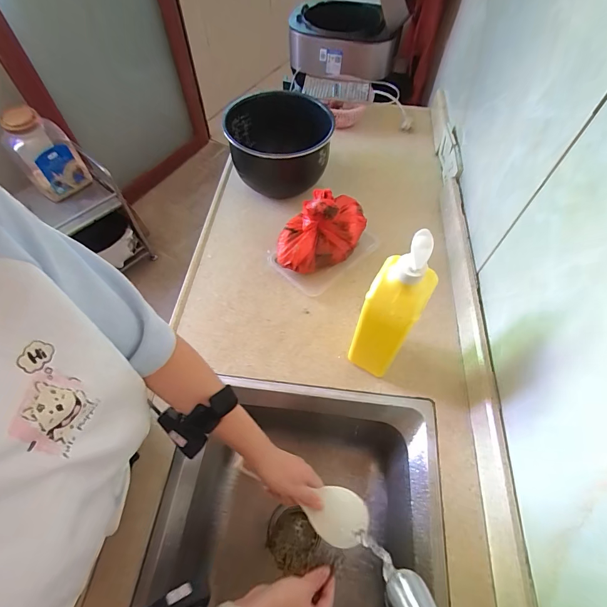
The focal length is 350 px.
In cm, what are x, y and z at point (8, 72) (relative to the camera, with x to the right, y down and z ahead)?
(-100.3, -78.4, 118.9)

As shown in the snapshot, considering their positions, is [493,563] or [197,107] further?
[197,107]

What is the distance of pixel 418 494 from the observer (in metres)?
0.516

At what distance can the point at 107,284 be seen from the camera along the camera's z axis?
340 millimetres

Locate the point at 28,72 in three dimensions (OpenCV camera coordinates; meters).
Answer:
(-0.956, -0.803, 1.215)

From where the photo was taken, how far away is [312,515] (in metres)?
0.472

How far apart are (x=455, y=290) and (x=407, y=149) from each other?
473mm

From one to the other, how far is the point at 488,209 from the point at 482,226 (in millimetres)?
31

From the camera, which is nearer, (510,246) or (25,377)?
(25,377)

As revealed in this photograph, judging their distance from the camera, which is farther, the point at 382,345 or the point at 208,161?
the point at 208,161

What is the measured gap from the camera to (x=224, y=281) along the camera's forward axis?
27.20 inches

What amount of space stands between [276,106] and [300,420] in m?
0.677

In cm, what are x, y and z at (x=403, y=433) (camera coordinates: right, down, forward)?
(16.1, 21.0, 56.3)

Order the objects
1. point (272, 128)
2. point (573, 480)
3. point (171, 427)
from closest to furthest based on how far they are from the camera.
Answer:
point (573, 480) → point (171, 427) → point (272, 128)

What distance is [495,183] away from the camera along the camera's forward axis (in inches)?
24.93

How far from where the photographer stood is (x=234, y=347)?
0.626 metres

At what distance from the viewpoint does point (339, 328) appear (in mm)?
647

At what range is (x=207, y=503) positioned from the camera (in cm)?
66.3

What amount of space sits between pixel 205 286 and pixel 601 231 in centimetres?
59.4

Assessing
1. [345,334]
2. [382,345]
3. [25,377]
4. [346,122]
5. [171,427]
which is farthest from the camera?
[346,122]

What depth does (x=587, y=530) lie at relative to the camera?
0.337 meters

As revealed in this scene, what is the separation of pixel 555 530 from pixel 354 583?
386 mm

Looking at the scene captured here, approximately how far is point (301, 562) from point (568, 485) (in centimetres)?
33.5
